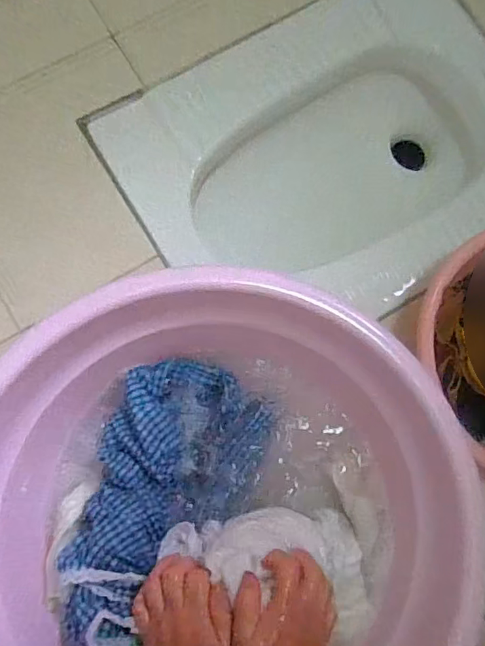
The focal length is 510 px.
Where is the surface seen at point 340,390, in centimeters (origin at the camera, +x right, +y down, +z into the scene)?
(11.2, 7.7, 57.3)

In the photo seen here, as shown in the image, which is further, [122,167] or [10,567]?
[122,167]

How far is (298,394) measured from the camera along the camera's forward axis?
578mm

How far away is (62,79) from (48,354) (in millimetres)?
409

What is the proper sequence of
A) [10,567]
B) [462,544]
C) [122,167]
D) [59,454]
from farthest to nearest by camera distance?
[122,167] > [59,454] > [10,567] > [462,544]

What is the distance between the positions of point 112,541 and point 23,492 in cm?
10.0

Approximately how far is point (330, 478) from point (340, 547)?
0.071m

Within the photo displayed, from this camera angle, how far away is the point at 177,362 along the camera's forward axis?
1.871 feet

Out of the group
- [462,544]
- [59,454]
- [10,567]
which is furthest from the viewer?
[59,454]

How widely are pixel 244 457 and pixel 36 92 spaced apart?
52.8 cm

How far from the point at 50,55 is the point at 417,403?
62.1cm

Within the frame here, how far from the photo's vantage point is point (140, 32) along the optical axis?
2.282 feet

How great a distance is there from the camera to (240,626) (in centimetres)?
43.2

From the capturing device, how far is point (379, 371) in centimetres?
48.0

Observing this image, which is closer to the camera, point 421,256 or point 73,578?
point 73,578

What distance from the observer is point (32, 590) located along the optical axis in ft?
1.625

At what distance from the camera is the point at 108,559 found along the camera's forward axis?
0.496m

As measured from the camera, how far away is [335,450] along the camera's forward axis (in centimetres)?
56.0

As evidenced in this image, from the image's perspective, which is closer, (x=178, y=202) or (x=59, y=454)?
(x=59, y=454)

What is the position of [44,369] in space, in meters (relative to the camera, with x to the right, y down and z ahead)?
(-0.175, 0.042, 0.462)

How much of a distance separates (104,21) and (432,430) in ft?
2.130

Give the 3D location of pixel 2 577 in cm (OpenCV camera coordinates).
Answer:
(-21.9, 23.3, 47.2)

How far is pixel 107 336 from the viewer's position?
1.610 feet
